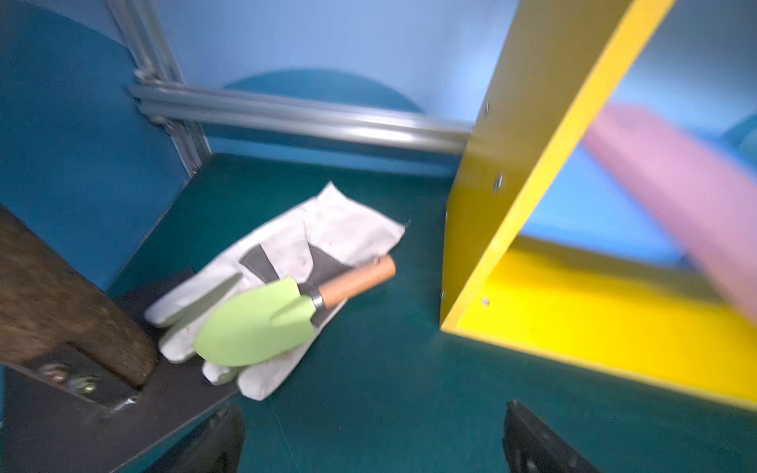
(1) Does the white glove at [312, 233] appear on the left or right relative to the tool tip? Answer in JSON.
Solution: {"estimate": "left"}
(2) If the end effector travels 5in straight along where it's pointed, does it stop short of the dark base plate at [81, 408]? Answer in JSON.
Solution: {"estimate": false}
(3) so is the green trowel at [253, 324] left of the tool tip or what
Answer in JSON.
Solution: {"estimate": true}
